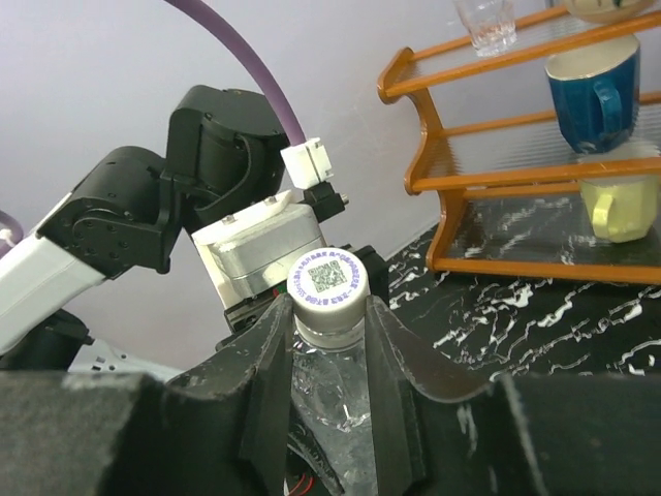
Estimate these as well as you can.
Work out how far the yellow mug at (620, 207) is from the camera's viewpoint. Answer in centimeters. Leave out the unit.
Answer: 47.2
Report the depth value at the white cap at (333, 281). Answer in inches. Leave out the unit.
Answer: 5.5
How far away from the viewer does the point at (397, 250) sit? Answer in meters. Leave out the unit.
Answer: 0.783
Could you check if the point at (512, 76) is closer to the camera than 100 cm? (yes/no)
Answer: yes
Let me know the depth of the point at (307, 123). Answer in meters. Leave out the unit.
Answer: 0.660
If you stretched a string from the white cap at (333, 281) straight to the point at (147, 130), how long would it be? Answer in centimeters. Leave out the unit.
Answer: 55.8
